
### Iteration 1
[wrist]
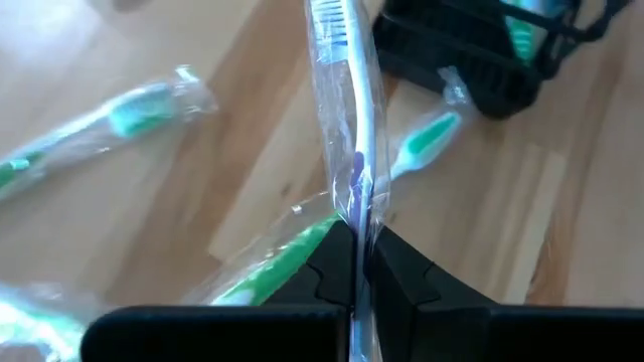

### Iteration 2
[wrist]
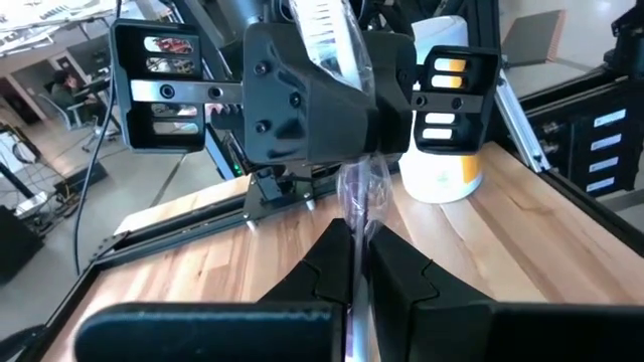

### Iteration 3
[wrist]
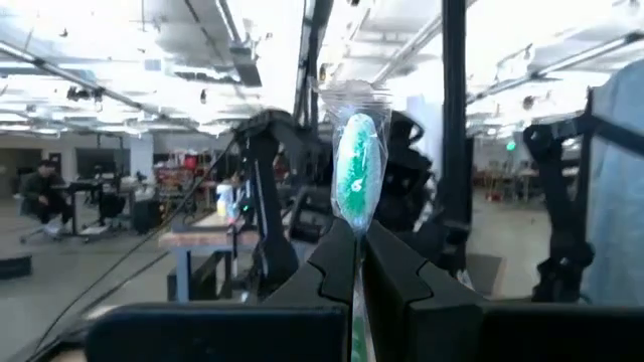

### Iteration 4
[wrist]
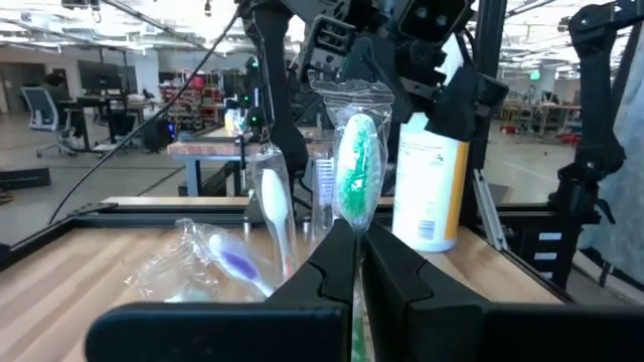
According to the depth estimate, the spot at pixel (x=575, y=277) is 206.7 centimeters from the camera.
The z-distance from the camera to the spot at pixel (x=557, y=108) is 486.0 centimeters.
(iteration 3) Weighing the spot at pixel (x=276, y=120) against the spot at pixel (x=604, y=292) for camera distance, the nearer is the spot at pixel (x=276, y=120).
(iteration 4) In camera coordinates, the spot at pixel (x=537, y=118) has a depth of 509.3 centimeters.
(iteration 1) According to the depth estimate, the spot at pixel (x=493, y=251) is 14.4 centimeters from the camera.
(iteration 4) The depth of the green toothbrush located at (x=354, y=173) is 10.5 centimeters.
